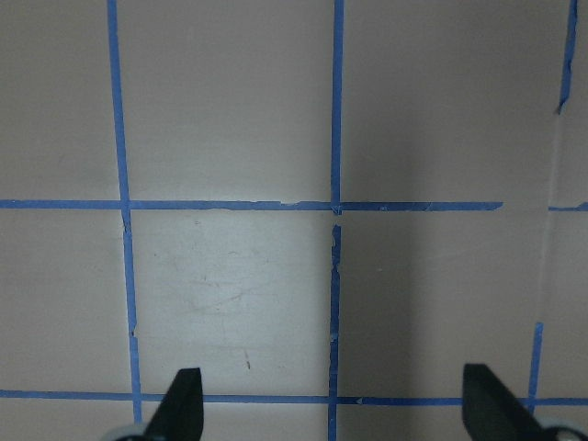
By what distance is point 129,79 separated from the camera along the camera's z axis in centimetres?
46.3

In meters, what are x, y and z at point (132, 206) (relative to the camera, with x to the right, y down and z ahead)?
(-0.187, -0.018, 0.486)

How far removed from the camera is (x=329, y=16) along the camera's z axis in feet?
1.47

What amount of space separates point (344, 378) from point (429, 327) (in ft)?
0.39

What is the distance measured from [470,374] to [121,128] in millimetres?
444

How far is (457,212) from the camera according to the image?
1.576 feet

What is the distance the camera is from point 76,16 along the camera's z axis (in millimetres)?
453

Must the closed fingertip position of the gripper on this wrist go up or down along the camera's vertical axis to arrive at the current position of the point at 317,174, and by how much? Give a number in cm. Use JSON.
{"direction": "up", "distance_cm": 11.1}

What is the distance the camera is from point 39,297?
1.660 feet

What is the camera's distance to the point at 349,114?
46.5cm

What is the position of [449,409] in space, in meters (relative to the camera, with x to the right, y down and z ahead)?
(0.187, 0.229, 0.521)

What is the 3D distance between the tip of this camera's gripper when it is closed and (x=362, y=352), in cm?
37.0

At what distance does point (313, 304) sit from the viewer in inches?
19.75

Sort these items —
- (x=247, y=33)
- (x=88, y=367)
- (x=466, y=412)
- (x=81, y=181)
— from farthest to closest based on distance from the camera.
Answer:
(x=88, y=367), (x=81, y=181), (x=247, y=33), (x=466, y=412)

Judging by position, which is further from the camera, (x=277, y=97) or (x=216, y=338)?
(x=216, y=338)

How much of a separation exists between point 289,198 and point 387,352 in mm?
218

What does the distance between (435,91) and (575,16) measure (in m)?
0.16

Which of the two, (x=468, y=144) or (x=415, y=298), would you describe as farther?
(x=415, y=298)

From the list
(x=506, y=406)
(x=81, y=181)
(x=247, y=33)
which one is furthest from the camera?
(x=81, y=181)

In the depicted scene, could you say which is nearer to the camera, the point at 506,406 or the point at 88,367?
the point at 506,406

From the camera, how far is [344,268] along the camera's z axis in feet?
1.62

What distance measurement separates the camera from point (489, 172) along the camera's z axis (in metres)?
0.47

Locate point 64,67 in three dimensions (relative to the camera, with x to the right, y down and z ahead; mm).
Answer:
(-252, -168, 462)

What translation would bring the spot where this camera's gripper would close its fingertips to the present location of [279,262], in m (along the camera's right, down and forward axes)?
(-0.032, -0.011, 0.334)

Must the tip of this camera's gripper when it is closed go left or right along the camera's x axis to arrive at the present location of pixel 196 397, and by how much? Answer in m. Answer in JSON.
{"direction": "left", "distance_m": 0.045}

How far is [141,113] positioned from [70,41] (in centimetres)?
10.5

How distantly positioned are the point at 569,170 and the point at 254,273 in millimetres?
371
